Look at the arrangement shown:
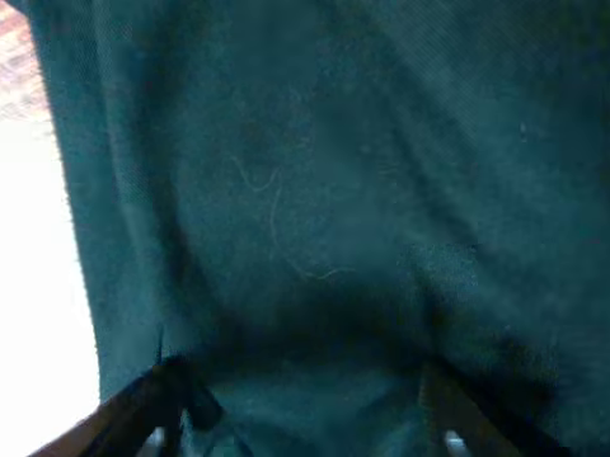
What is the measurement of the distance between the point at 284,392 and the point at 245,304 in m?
0.02

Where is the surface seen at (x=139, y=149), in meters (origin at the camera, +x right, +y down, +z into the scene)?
(-0.037, -0.018, 0.092)

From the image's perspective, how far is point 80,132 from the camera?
9.4 centimetres

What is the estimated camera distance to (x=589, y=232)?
0.07 meters

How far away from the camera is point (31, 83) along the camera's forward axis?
0.11 m

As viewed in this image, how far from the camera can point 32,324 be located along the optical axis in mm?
113

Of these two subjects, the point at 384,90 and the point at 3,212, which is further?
the point at 3,212

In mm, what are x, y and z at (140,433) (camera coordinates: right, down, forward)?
(-28, 35, 71)

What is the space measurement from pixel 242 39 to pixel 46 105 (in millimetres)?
62

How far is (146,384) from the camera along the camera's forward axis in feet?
0.25

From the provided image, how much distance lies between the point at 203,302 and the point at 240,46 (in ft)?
0.18

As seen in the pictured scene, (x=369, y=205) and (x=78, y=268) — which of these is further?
(x=78, y=268)

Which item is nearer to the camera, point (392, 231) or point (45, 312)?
point (392, 231)

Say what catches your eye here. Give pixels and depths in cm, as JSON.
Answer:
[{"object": "dark fabric", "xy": [328, 191], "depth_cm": 8.6}]

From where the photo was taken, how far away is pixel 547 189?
0.07 m

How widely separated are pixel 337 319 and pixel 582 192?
0.172 ft

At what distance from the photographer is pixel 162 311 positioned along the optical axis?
0.09 metres

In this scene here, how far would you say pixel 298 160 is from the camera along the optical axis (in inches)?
3.41
